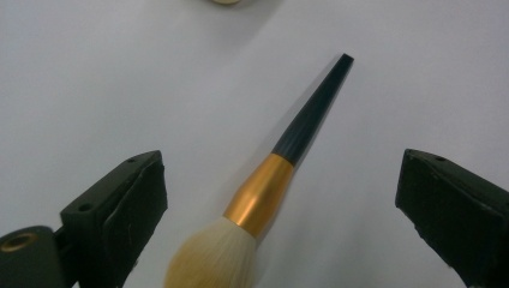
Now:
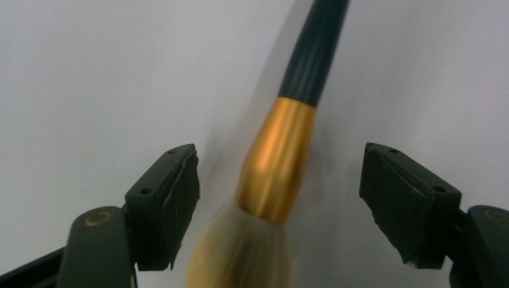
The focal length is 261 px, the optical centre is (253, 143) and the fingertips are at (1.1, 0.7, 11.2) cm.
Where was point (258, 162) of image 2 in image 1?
[248, 188]
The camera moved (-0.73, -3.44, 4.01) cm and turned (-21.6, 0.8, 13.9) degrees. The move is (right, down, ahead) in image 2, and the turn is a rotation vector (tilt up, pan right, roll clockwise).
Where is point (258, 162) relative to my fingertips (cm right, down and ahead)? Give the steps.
Same point in image 1: (248, 188)
Lens distortion: small
Without the rotation = (248, 188) rotated by (21.6, -0.8, -13.9) degrees = (243, 90)
Shift in y = 90 - 162 = -72 px
Pixels from centre = 90 - 143 = -53 px
Depth = (focal length * move down - pixels from centre * move ahead) / shift = (261 * (-3.44) - (-53) * 4.01) / (-72) = (-897.84 - (-212.53)) / (-72) = -685.31 / (-72) = 9.5 cm
Right of the camera = (x - centre x) * depth / focal length = (258 - 253) * 9.5 / 261 = 0.2 cm
Down from the camera = (y - centre y) * depth / focal length = (162 - 143) * 9.5 / 261 = 0.7 cm
From the fingertips = (right, down, depth) - fingertips = (0.2, 0.7, 9.5) - (1.1, 0.7, 11.2) = (-0.9, 0.0, -1.7) cm
Is that point where the fingertips would close? yes
